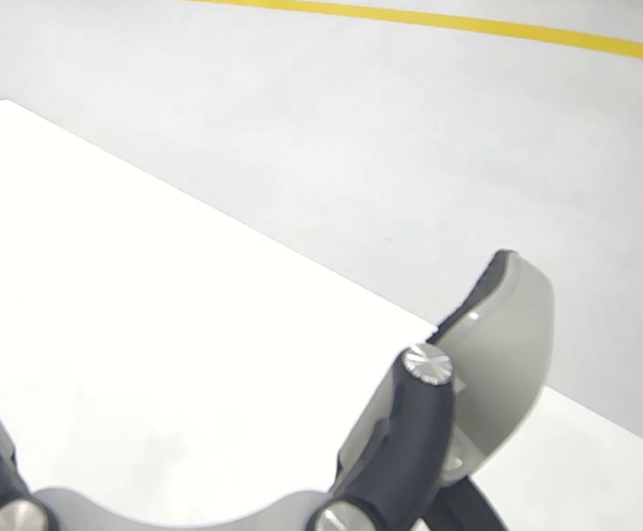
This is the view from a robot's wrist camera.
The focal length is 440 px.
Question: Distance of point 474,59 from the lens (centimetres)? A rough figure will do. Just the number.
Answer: 160

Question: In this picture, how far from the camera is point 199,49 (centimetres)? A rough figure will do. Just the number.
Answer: 179

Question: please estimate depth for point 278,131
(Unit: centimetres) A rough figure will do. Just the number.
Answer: 145

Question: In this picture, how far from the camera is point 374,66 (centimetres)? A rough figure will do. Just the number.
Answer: 162

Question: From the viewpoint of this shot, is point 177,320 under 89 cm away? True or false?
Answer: true

